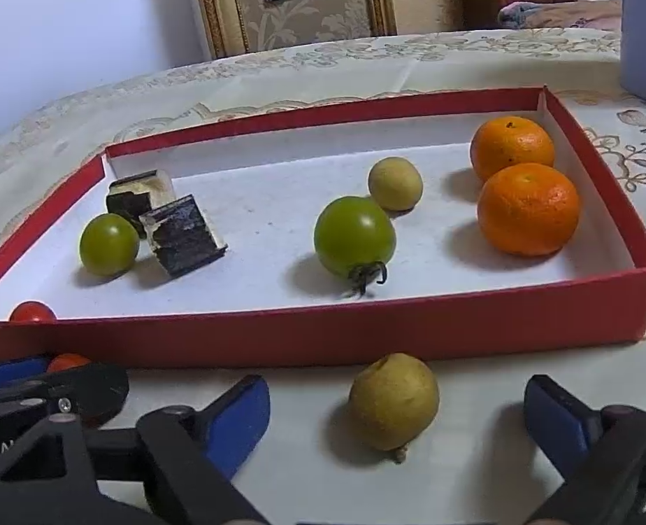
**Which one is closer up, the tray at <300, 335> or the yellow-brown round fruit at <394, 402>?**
The nearer one is the yellow-brown round fruit.

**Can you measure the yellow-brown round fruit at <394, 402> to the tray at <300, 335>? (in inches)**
1.7in

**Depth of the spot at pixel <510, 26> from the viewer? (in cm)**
103.2cm or so.

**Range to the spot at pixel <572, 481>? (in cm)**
That's 6.5cm.

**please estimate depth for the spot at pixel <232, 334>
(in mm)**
Somewhere near 178mm.

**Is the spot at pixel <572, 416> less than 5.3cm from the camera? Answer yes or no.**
No

